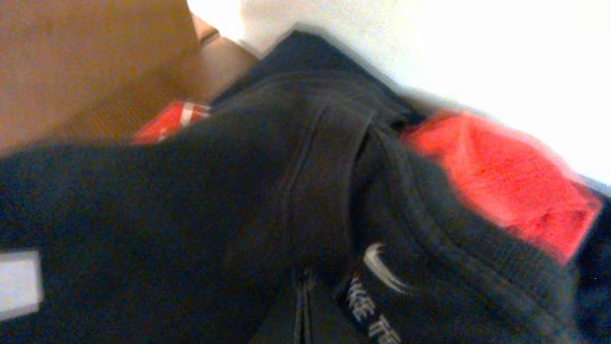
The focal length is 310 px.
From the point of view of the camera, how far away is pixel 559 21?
12.0 cm

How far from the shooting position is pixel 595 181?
147 millimetres

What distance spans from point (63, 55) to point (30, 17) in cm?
2.7

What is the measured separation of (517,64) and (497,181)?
0.057 metres

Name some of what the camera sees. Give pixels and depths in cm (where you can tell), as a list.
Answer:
- red garment (506, 182): 12.7 cm
- small Nike label (370, 286)
- white wall (496, 57): 14.4 cm

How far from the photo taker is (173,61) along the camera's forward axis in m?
0.267

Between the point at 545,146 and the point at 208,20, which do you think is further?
the point at 208,20

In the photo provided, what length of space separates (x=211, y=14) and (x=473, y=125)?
9.88 inches

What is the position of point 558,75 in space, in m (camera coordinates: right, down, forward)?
(0.108, -0.042, 0.132)

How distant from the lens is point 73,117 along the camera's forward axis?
0.763 feet

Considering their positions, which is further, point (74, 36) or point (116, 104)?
point (116, 104)

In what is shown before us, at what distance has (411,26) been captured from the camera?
16.2 cm

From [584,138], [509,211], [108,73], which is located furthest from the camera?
[108,73]

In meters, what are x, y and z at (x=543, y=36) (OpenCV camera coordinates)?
(0.098, -0.056, 0.127)

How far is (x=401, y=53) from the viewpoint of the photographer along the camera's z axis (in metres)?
0.177

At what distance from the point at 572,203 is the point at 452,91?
0.078 m

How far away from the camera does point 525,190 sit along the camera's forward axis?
12.5cm

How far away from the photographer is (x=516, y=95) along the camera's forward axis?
0.148m
